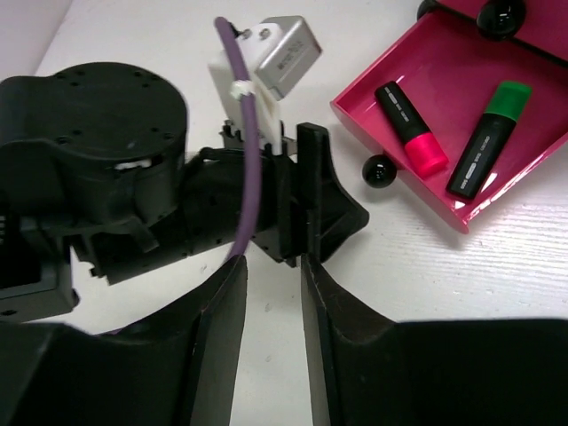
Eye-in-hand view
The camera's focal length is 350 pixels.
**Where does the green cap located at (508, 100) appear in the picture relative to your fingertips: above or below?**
Above.

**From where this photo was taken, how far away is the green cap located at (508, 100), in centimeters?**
28.4 centimeters.

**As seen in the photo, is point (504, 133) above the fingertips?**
Yes.

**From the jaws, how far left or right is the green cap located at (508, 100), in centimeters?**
Right by 18.9 centimeters.

